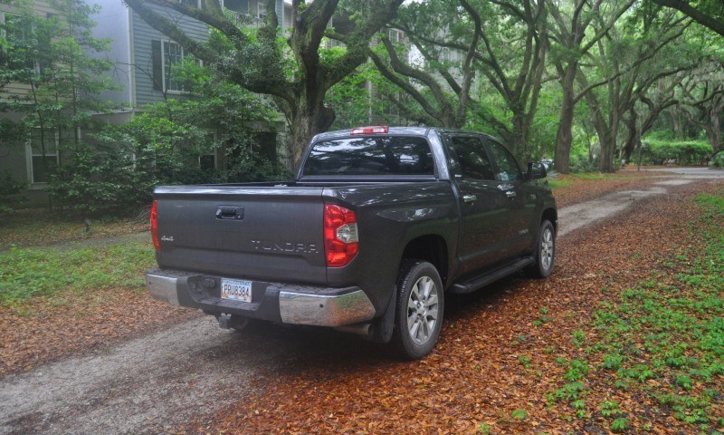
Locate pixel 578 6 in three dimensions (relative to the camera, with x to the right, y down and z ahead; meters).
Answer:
(9.07, -8.81, 23.31)

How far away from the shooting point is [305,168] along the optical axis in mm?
5980

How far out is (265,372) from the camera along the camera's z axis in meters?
4.42

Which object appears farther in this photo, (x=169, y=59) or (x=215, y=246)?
(x=169, y=59)

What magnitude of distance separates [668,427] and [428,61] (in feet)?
61.6

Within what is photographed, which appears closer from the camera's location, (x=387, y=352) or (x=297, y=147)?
(x=387, y=352)

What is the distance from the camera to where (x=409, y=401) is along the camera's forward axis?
3801mm

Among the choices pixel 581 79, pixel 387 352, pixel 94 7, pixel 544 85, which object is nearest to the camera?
pixel 387 352

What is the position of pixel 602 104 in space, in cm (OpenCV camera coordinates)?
(1620, -760, 3756)

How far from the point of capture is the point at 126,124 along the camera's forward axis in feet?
46.8

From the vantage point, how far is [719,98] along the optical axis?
42.9m

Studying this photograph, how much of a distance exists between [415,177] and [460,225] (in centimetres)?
63

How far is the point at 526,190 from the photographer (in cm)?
677

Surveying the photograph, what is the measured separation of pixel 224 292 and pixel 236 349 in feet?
3.13

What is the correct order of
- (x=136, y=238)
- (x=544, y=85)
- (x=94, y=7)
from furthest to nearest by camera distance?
(x=544, y=85) > (x=94, y=7) > (x=136, y=238)

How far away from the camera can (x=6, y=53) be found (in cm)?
1303

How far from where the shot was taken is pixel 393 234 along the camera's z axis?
4203mm

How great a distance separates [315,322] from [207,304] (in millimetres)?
1049

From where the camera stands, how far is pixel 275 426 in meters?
3.52

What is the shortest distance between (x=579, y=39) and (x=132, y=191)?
20.2 metres

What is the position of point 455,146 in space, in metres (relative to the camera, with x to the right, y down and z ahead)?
(0.94, -0.72, 5.61)

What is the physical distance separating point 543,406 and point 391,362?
1300mm
